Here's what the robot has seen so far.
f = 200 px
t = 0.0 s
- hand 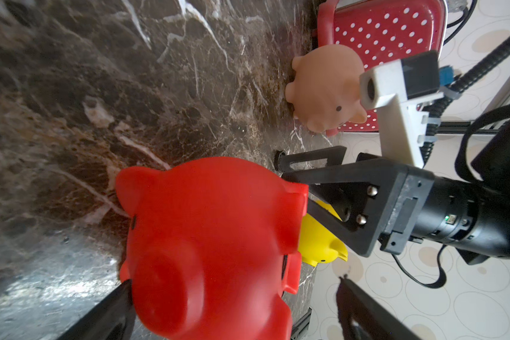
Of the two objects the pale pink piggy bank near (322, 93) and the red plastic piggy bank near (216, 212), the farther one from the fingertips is the pale pink piggy bank.
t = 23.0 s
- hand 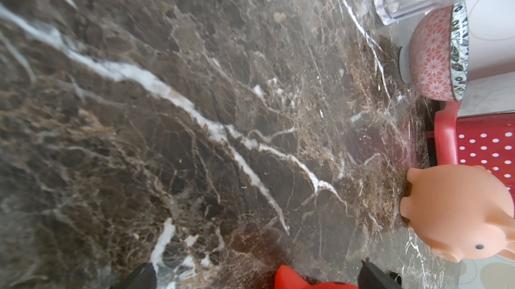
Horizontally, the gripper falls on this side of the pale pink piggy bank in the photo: left
